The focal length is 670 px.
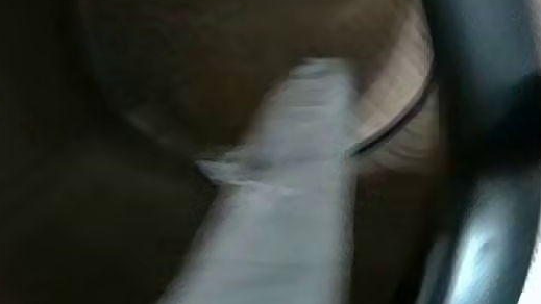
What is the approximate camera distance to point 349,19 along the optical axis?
42.5cm

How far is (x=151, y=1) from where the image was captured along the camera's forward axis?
17.15 inches

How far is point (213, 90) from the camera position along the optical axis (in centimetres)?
44.3

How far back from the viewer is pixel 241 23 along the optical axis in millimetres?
439

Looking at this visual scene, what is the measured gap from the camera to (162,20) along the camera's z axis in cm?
43.9

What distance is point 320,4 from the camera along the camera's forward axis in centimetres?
43.0

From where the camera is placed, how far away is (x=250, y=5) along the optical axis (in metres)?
0.436
